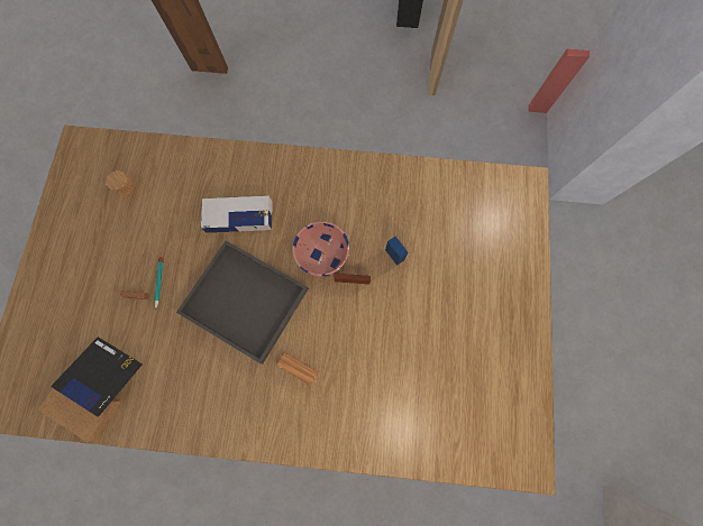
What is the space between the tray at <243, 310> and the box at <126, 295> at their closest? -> 0.081 m
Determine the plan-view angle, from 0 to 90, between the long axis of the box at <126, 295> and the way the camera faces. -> 82 deg
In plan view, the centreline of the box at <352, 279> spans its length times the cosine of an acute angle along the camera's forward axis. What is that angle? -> 82 deg
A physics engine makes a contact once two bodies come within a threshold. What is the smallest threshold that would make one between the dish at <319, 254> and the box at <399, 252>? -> 0.081 m
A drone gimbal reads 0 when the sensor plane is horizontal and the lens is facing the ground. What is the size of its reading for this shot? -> 15 deg
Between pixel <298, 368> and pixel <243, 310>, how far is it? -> 0.177 m
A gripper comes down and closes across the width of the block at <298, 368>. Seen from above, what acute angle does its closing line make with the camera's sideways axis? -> 56 deg
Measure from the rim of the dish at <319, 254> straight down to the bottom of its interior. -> 0.037 m
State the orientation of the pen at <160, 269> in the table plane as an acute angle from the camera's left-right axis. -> 89 deg
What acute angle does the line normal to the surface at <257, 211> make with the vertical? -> 0 deg
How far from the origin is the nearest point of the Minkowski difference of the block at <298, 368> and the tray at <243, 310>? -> 0.028 m
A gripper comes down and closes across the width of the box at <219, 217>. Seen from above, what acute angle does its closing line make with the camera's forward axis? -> 3 deg
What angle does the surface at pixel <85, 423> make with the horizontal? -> 0 deg
